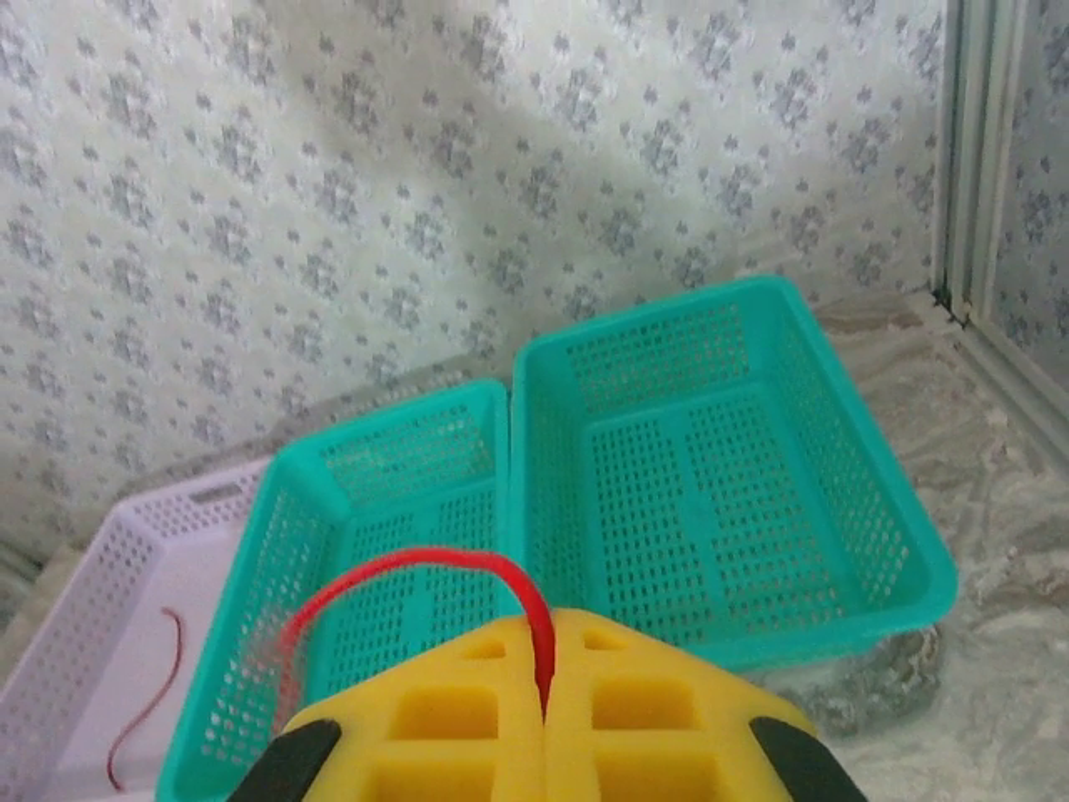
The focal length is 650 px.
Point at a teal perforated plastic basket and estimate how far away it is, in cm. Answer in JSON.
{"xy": [714, 497], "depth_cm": 56.6}
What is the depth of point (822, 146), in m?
0.583
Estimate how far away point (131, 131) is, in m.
0.545
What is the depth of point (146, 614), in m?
0.719
